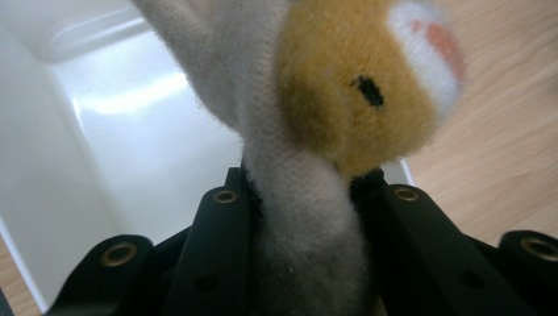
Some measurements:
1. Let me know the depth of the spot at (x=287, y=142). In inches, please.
2.8 in
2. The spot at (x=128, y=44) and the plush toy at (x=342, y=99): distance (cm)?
23.9 cm
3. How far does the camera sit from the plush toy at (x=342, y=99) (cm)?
6.5 cm
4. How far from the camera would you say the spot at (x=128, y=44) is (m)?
0.238 m
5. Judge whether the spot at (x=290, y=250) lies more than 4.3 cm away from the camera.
Yes
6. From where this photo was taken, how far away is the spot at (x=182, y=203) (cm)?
23.9 cm
